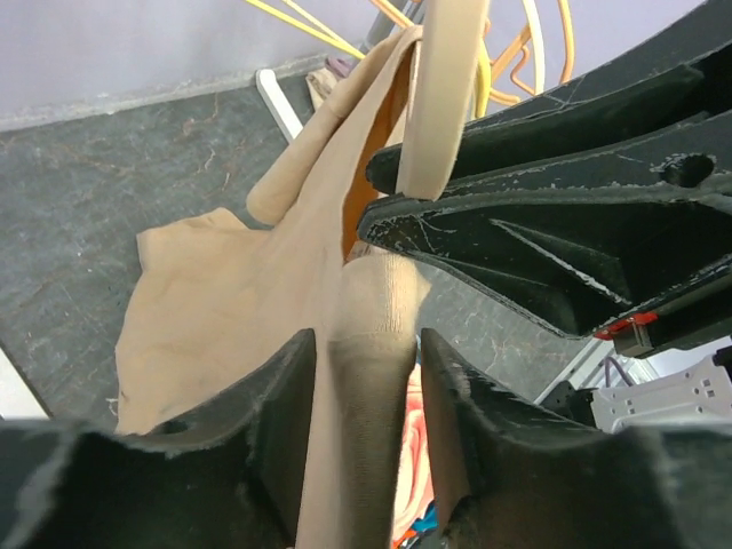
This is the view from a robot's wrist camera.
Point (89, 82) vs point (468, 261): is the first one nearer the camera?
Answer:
no
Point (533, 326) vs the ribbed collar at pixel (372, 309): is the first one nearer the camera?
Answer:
no
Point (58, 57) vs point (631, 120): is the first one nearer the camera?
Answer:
no
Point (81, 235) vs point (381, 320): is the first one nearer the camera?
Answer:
no
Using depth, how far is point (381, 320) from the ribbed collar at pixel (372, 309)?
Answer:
0.5 cm
